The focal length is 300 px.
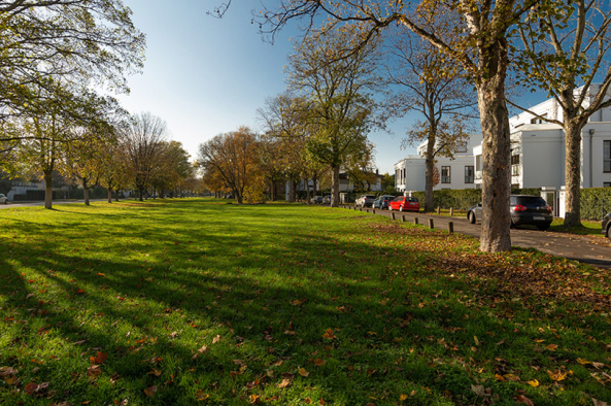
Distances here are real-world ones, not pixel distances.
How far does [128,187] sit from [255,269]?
149 ft

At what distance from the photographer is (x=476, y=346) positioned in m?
4.04

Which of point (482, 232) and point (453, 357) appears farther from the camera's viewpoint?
point (482, 232)

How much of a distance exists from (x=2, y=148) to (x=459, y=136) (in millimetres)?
34523

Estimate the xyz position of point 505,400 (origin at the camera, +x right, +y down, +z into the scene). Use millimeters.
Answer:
(1866, 1860, 3039)

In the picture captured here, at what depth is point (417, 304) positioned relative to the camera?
5.26 meters

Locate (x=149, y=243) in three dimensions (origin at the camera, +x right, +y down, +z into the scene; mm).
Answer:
(-5479, 1416, 10113)

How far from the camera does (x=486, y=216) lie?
8.56 m

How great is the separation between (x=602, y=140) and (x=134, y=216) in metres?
42.3

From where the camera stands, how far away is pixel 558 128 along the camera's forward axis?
32.8m

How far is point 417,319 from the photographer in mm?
4748

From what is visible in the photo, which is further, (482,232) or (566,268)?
(482,232)

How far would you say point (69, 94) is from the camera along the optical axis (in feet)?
39.9

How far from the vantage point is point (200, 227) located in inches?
605

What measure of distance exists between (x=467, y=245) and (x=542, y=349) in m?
6.16

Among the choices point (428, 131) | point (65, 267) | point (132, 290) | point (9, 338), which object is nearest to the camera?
point (9, 338)

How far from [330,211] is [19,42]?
23.4 metres

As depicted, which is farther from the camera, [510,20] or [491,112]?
[491,112]

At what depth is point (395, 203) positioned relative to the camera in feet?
108

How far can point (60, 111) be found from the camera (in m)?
11.8

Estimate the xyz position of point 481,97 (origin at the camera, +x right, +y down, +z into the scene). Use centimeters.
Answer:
(474, -289, 850)

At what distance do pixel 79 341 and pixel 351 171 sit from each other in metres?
46.3

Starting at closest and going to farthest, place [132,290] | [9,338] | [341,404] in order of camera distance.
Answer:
[341,404] → [9,338] → [132,290]
